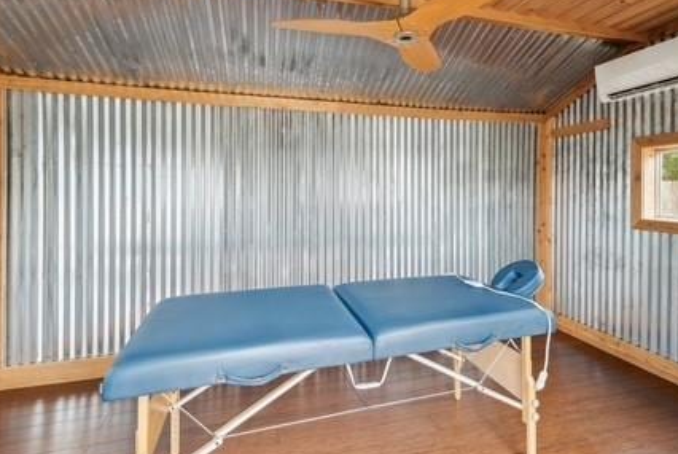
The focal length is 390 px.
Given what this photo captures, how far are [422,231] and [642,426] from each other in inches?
91.9

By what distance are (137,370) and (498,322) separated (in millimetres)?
1716

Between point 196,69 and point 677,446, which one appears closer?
point 677,446

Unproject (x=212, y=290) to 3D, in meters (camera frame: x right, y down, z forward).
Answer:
(-1.13, 0.56, 3.71)

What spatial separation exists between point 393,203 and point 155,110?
241 cm

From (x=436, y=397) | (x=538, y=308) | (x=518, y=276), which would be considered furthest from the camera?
(x=436, y=397)

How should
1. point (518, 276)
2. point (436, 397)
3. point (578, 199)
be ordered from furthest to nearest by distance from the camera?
point (578, 199) → point (436, 397) → point (518, 276)

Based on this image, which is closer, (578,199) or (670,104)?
(670,104)

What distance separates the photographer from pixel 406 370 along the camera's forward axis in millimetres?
3569

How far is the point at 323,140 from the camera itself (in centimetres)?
382

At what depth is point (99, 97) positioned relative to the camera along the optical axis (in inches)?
132

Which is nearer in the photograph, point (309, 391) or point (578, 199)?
point (309, 391)

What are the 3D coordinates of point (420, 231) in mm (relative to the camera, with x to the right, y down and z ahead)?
(918, 34, 4156)

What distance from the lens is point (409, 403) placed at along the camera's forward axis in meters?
3.00

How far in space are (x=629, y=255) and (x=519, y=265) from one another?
170 cm

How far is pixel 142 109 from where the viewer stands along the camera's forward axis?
11.3 feet

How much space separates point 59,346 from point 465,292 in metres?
3.32

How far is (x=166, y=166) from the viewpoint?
3528 millimetres

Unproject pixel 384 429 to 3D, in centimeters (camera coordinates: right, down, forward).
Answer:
(33, 134, 270)

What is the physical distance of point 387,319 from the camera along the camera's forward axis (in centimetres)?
206

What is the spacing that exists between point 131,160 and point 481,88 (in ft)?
11.0

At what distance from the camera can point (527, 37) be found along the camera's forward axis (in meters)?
2.91

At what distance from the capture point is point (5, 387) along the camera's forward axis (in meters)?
3.42
